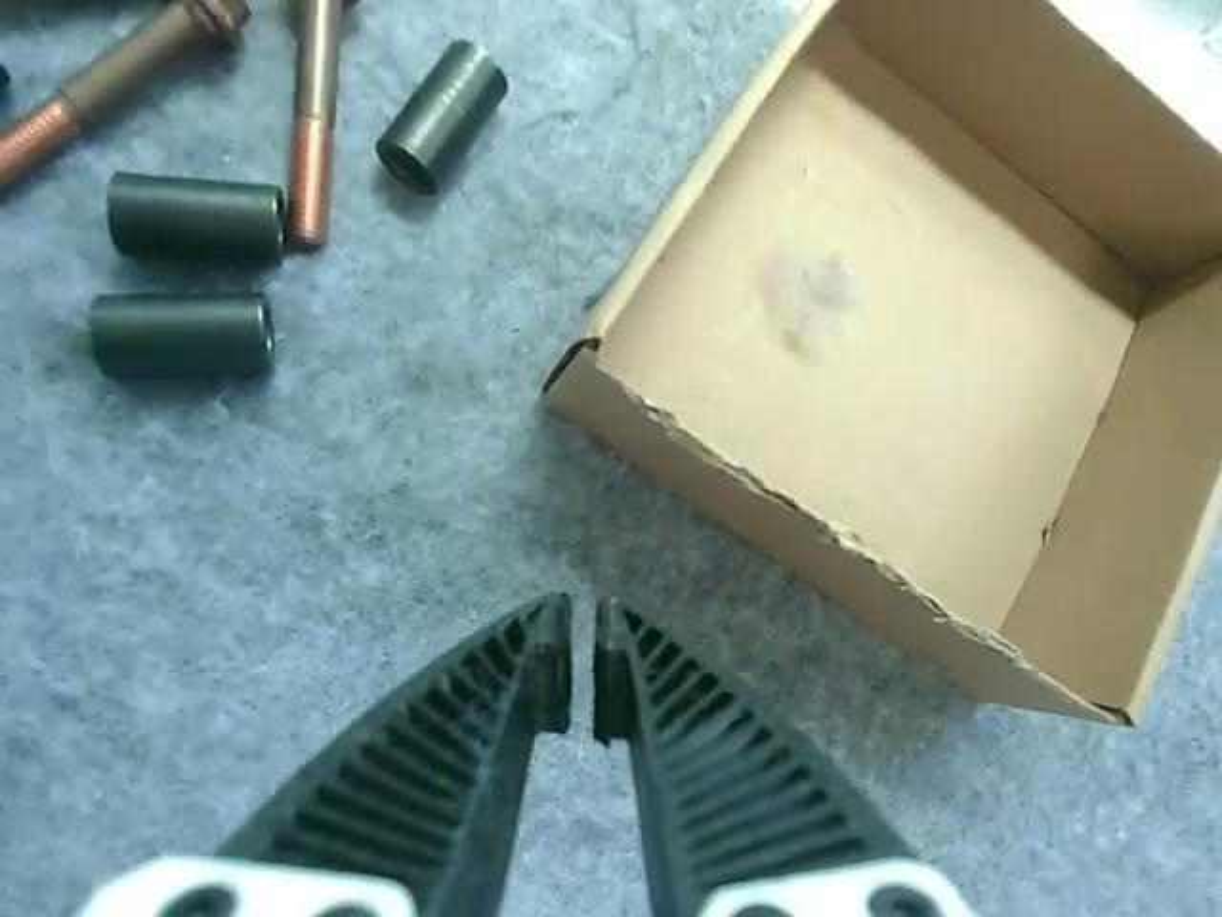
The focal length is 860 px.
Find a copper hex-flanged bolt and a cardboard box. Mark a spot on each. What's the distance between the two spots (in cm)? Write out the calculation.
Copper hex-flanged bolt: pixel (142, 56), depth ≈ 19.6 cm
Cardboard box: pixel (909, 335), depth ≈ 25.0 cm
Gap in the image plane ≈ 20.0 cm
Depth gap = 25.0 − 19.6 = 5.4 cm
Straight-line distance = √(gap in the image plane² + depth gap²) = √(20.0² + 5.4²) = 20.7 cm
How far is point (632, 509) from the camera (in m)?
0.222
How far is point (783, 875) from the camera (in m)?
0.078
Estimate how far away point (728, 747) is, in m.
0.096
